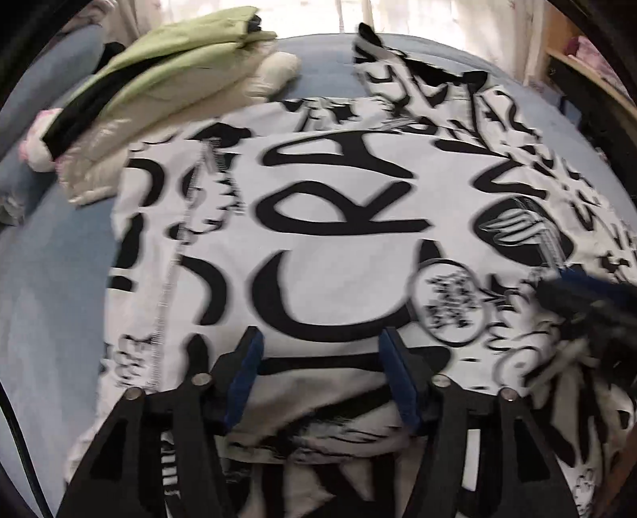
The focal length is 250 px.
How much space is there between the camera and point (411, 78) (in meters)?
0.247

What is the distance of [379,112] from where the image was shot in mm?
221

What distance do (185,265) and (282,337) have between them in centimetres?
7.1

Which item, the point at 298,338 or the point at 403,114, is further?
the point at 403,114

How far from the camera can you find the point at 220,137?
0.189 metres

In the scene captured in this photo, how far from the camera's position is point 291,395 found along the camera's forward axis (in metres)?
0.092

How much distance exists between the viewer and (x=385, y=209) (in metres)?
0.146

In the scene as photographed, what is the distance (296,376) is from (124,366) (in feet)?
0.309

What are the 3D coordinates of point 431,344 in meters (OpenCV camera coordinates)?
(0.052, 0.039, 0.100)

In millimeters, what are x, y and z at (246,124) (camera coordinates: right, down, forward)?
(-67, -128, 203)

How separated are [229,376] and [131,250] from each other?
119 mm

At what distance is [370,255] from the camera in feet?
0.423

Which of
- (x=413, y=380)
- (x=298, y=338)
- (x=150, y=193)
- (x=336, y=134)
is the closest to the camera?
(x=413, y=380)

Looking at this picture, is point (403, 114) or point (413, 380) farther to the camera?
point (403, 114)

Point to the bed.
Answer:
(50,279)

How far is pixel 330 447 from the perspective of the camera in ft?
0.258

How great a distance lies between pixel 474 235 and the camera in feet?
0.428

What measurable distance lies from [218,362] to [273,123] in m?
0.208
